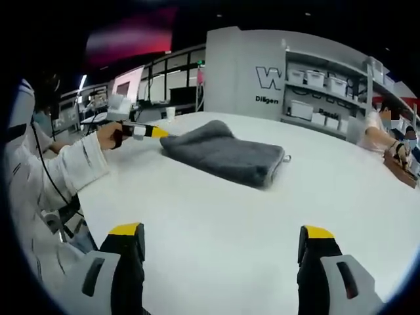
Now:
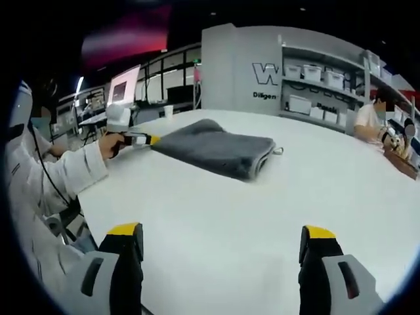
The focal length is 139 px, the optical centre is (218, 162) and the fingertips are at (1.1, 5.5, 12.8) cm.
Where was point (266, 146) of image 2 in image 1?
[276, 154]
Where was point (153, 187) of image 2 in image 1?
[158, 189]
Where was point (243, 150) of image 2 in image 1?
[255, 158]
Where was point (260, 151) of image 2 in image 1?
[273, 159]
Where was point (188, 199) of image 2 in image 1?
[194, 203]
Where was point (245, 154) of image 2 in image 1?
[258, 162]
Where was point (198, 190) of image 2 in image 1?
[205, 195]
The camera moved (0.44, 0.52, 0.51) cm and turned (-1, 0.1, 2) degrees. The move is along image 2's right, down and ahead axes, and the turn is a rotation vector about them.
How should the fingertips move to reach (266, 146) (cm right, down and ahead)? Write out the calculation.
Match in image 1: (276, 154)
Lens distortion: small
With the camera's turn undone = (276, 154) rotated by (1, -0.1, -2) degrees = (275, 150)
Parallax in x = 275 - 266 = 9 px, too small to triangulate
Estimated depth ≈ 33.6 cm
Right of the camera ≈ 12.1 cm
Down from the camera ≈ -4.2 cm
Offset = (right, down, depth) - fingertips = (12.1, -4.2, 33.6) - (1.1, 5.5, 12.8) = (11.0, -9.7, 20.8) cm
Between the fingers? no
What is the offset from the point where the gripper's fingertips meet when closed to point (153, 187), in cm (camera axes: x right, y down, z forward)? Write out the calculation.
Match in image 1: (158, 189)
Lens distortion: small
With the camera's turn undone = (158, 189) rotated by (1, -0.1, -2) degrees = (159, 189)
Parallax in x = 159 - 153 = 6 px, too small to triangulate
Estimated depth ≈ 24.3 cm
Right of the camera ≈ -12.4 cm
Down from the camera ≈ 4.8 cm
Offset = (right, down, depth) - fingertips = (-12.4, 4.8, 24.3) - (1.1, 5.5, 12.8) = (-13.5, -0.7, 11.5) cm
Between the fingers? no
